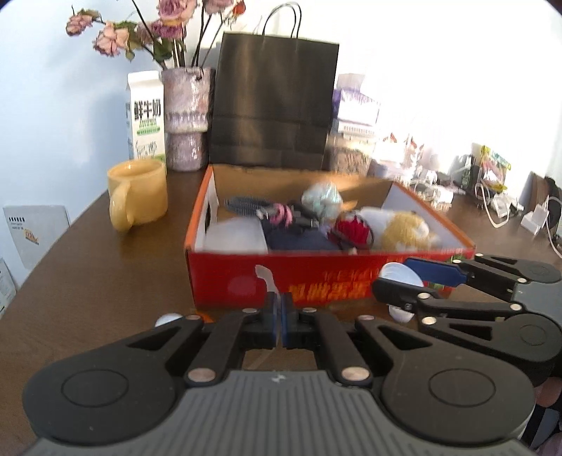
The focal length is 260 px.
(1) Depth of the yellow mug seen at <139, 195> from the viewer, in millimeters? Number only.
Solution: 330
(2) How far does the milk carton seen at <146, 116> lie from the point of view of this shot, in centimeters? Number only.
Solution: 44.2
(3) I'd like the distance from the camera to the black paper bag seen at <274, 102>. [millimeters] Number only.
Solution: 513
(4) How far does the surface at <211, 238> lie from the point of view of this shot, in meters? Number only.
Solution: 0.266
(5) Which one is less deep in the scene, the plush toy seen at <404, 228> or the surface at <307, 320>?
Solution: surface at <307, 320>
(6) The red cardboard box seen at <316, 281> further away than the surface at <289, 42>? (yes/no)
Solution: No
